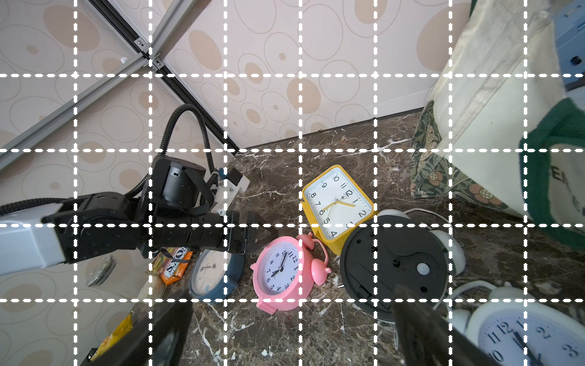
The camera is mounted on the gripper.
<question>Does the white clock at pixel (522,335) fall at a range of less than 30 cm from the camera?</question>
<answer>yes</answer>
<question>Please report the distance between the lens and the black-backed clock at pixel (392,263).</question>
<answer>24.3 cm</answer>
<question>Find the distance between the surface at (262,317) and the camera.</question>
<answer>34.7 cm</answer>
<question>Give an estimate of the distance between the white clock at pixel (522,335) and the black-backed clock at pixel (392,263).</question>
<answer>10.8 cm</answer>
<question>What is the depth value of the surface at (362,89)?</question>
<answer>50.7 cm</answer>
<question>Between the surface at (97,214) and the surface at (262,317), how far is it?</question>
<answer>27.4 cm</answer>
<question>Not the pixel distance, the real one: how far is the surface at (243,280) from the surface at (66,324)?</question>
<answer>52.5 cm</answer>
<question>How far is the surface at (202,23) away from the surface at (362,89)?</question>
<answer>44.6 cm</answer>
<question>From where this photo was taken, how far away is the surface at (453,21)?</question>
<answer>35.3 cm</answer>
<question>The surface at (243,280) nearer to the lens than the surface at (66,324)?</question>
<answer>yes</answer>
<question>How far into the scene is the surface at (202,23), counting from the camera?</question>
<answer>53.7 cm</answer>
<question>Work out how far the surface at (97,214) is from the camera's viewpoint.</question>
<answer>23.6 cm</answer>
